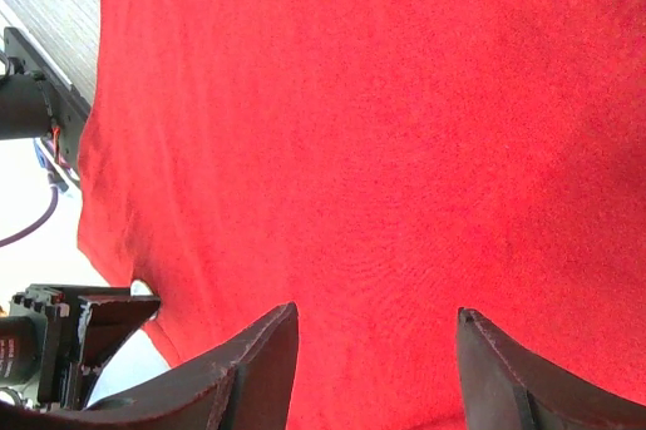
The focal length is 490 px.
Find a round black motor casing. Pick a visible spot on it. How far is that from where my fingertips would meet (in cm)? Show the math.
Where the fingertips would meet: pixel (374, 317), depth ≈ 14.9 cm
Round black motor casing: pixel (9, 355), depth ≈ 37.5 cm
Forward = object depth - fingertip depth = 37.5 - 14.9 = 22.6 cm
Right of the fingertips ≈ -28.5 cm
Down from the fingertips ≈ 5.7 cm
Distance = √(forward² + right² + down²) = √(22.6² + (-28.5)² + 5.7²) = 36.8 cm
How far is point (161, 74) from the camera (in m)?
0.38
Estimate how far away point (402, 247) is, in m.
0.28
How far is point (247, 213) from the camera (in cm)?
35.8
